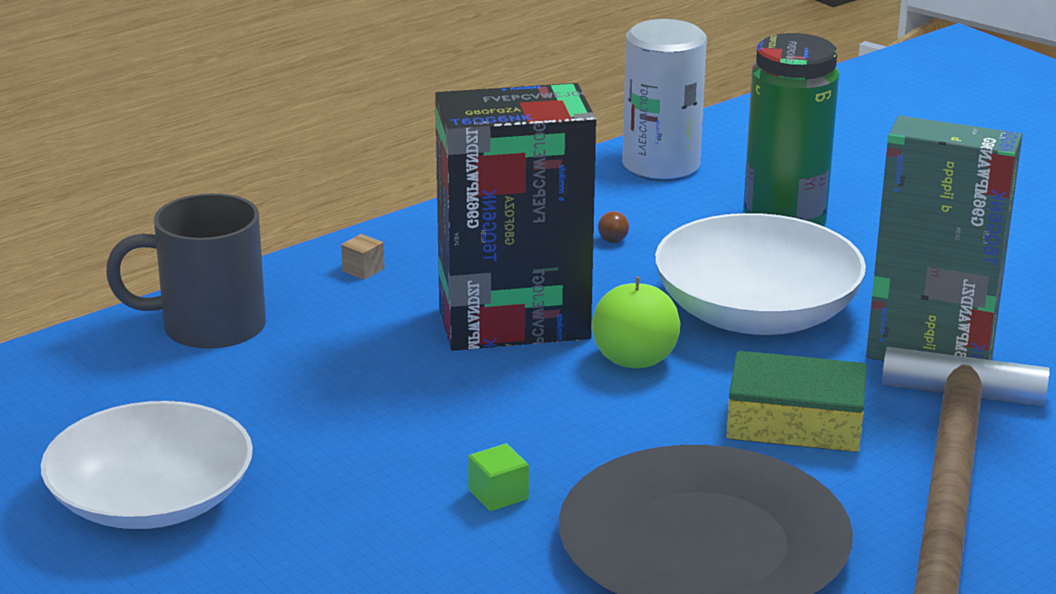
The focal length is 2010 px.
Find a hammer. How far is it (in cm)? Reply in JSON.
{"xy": [956, 444], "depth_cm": 128.8}
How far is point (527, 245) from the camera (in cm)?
140.7
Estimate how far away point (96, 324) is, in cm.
146.9
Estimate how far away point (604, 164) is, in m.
1.714
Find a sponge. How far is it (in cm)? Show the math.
Pixel: (797, 401)
Edges: (730, 395), (863, 407)
Size in pixels = sqrt((863 - 730)^2 + (407 - 395)^2) = 134 px
Real size ≈ 8.6 cm
Distance from the camera = focal length * real size / size in pixels = 2010 * 8.6 / 134 = 129.0 cm
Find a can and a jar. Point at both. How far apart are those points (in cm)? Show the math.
Can: pixel (663, 99), depth ≈ 164.6 cm
Jar: pixel (791, 127), depth ≈ 154.0 cm
Difference in the image plane ≈ 9.6 cm
Depth difference = 164.6 - 154.0 = 10.6 cm
Straight-line distance = sqrt(difference in the image plane^2 + depth difference^2) = sqrt(9.6^2 + 10.6^2) = 14.3 cm
